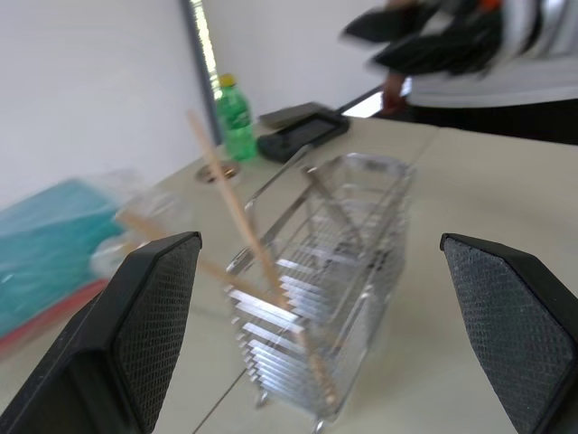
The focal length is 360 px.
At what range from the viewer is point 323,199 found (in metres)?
0.338

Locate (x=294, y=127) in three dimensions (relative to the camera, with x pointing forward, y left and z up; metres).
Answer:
(0.742, -0.016, 0.189)

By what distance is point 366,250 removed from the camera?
0.804ft

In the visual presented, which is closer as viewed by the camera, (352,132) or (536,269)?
(536,269)

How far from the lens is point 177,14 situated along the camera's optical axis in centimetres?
85.0

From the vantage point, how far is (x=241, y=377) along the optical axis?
1.121 feet

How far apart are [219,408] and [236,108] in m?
0.513

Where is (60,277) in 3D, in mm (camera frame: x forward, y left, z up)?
(421, 270, -71)

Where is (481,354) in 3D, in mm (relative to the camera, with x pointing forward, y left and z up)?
(84, -46, -33)

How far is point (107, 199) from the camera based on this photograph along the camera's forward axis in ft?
1.665

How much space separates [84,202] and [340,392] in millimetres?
407

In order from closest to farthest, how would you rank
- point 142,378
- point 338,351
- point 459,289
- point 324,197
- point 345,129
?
point 142,378
point 459,289
point 338,351
point 324,197
point 345,129

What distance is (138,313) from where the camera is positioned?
0.210 feet

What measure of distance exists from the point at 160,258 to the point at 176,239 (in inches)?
0.63

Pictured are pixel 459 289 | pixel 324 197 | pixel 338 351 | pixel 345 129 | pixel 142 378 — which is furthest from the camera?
pixel 345 129

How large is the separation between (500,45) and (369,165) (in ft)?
0.466

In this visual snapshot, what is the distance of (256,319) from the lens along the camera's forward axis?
0.256m

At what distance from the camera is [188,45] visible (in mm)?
900

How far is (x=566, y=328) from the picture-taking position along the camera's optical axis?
0.190ft

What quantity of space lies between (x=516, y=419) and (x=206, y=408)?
0.309 meters

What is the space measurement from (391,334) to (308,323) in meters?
0.171

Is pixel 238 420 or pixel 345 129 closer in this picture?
pixel 238 420

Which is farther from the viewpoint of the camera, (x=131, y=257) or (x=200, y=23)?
(x=200, y=23)
